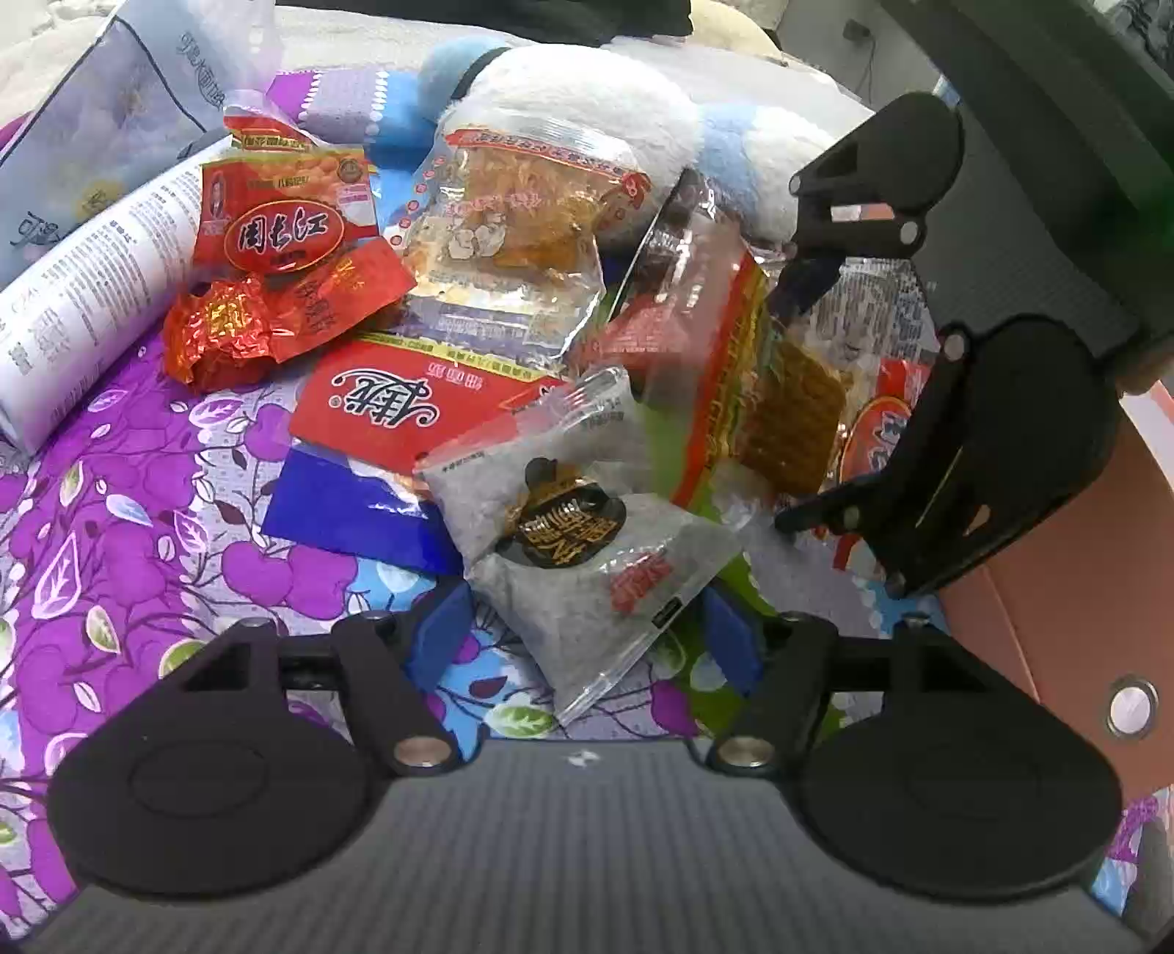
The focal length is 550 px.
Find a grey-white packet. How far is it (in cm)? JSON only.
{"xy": [579, 543], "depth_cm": 14.8}
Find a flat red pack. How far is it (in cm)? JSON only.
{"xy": [412, 396], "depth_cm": 18.2}
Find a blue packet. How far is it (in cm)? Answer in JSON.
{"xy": [344, 505], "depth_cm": 16.0}
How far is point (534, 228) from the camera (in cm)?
20.2
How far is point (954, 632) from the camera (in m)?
0.188
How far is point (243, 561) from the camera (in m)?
0.135
